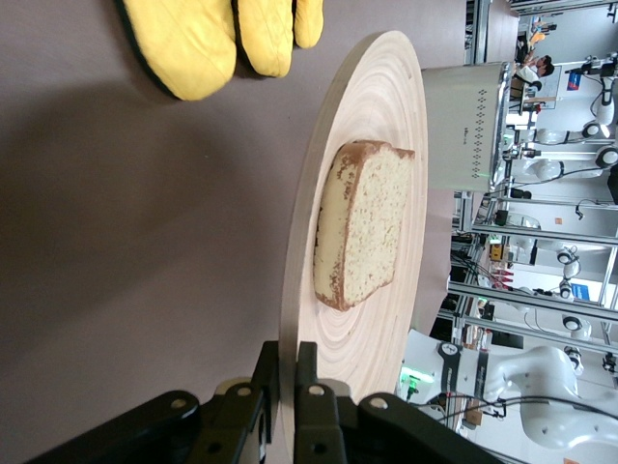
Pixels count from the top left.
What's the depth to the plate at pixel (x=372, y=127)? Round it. Looks like 22 cm.
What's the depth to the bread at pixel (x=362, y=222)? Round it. Looks like 19 cm.
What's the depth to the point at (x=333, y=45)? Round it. Looks like 47 cm.
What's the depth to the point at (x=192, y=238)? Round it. Looks like 30 cm.
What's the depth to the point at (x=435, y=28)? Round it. Looks like 92 cm.
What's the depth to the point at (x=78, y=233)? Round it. Looks like 22 cm.
